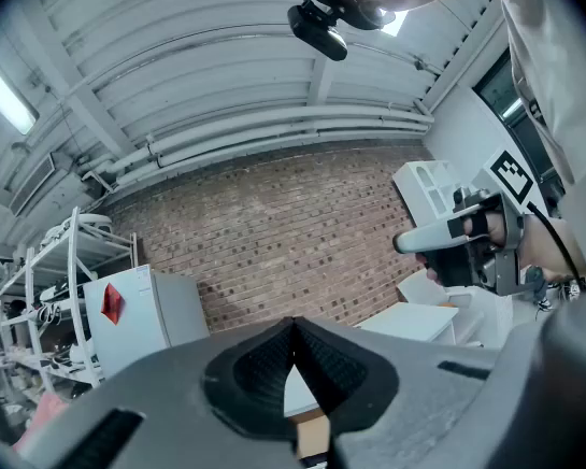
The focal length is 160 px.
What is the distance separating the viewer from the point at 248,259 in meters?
1.25

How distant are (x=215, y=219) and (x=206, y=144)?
663 millimetres

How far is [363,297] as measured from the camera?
1.28m

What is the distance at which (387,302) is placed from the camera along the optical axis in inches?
50.69

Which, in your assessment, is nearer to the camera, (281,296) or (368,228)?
(281,296)

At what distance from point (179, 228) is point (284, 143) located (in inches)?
52.30

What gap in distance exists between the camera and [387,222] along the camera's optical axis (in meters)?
1.52

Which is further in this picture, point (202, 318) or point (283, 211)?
point (283, 211)

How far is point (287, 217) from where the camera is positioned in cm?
139.7

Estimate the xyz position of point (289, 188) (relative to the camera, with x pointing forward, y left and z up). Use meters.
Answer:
(1.484, 0.029, 0.426)

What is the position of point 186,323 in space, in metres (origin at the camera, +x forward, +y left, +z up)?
(0.760, 0.612, -0.507)

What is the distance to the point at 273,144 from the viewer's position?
1.57 metres

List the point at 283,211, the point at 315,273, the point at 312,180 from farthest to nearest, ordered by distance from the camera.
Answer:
1. the point at 312,180
2. the point at 283,211
3. the point at 315,273

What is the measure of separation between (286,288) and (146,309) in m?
0.92

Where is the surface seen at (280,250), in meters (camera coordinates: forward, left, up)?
(1.308, 0.105, -0.127)

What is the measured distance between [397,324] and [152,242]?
2063 mm

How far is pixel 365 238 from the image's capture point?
143.8cm

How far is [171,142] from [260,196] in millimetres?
875

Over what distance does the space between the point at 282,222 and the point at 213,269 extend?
0.69 m

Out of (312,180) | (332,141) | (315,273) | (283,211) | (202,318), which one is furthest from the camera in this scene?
(332,141)

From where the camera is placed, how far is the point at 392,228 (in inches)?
59.56

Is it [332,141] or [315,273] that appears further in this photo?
[332,141]

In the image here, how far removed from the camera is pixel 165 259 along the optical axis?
1156 millimetres
